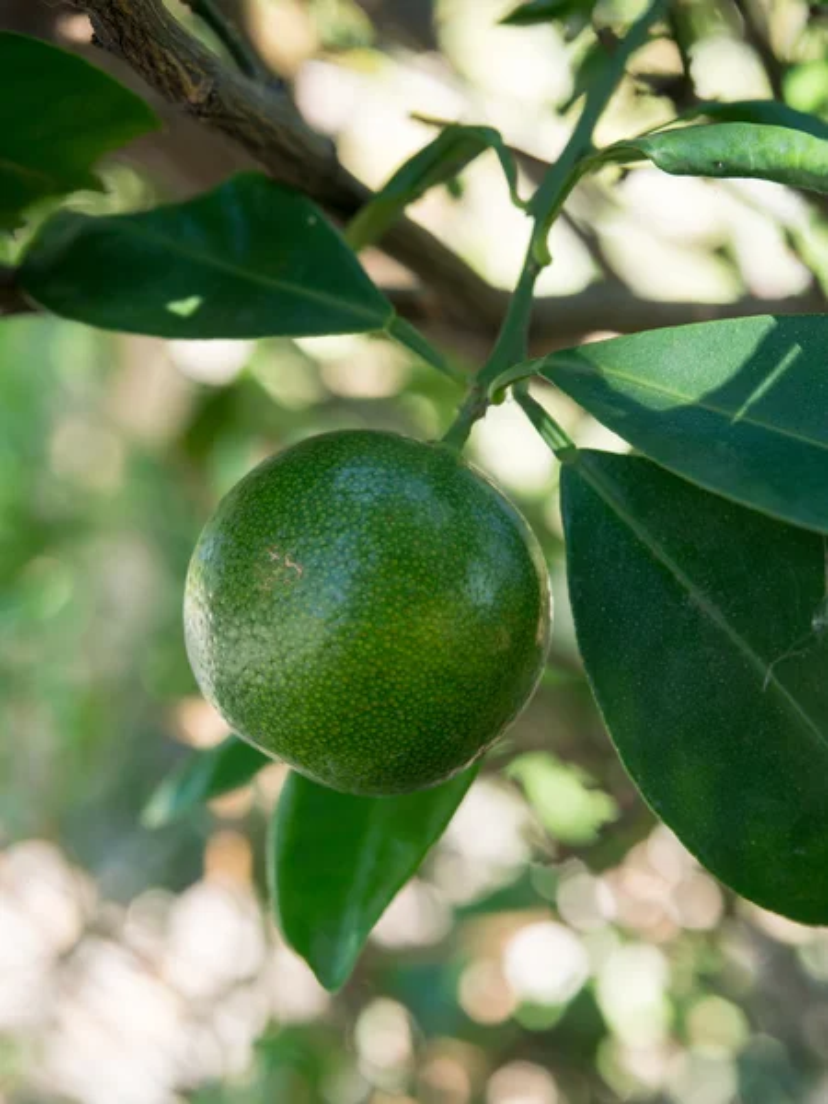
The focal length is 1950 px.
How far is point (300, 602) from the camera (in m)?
0.293
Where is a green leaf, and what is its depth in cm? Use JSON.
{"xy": [205, 269], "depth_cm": 35.6}
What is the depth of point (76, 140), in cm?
34.8
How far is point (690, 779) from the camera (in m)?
0.292
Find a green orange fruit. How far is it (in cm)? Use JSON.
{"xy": [368, 611], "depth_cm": 29.2}
